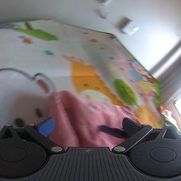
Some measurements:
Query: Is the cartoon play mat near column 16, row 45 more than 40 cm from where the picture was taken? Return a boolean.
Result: False
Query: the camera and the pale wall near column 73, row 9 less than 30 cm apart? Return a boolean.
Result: False
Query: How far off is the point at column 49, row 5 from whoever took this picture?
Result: 54.8 cm
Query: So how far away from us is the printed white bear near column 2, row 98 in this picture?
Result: 14.5 cm
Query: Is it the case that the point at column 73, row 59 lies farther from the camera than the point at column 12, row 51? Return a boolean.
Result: True
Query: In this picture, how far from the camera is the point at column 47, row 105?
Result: 21.4 cm
